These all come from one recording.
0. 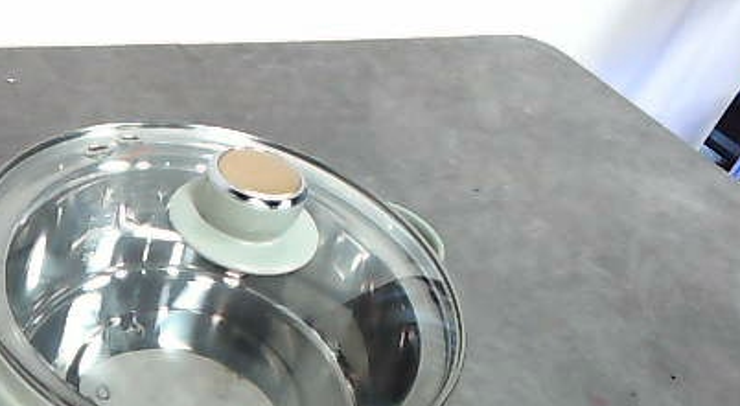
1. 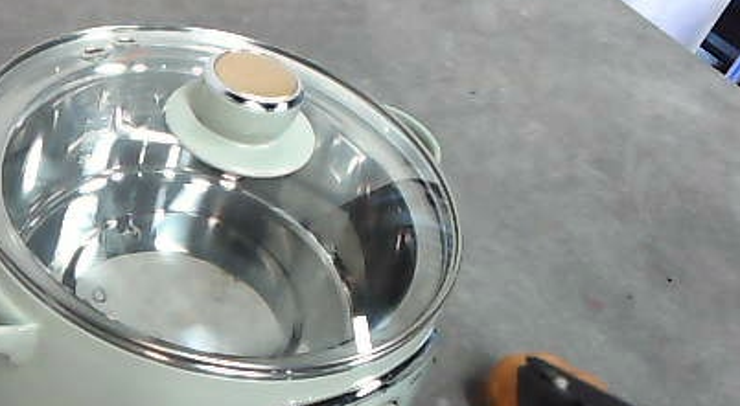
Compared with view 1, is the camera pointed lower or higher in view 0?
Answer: Higher
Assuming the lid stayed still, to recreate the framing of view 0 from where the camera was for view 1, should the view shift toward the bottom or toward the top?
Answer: Toward the top
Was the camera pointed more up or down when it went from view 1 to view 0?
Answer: Up
